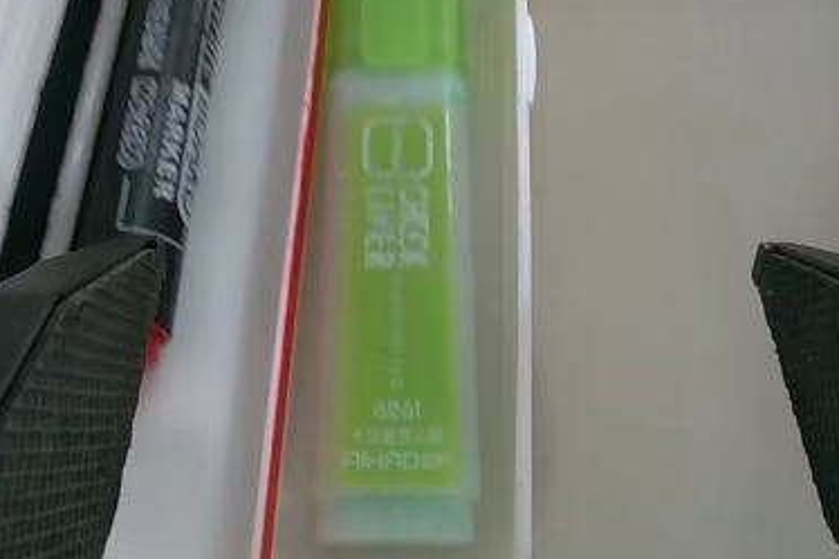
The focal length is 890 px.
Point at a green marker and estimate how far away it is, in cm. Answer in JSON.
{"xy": [400, 322], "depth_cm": 14.2}
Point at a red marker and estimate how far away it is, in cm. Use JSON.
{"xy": [164, 66], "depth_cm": 15.5}
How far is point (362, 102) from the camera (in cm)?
15.9
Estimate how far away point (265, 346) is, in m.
0.14
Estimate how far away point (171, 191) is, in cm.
14.7
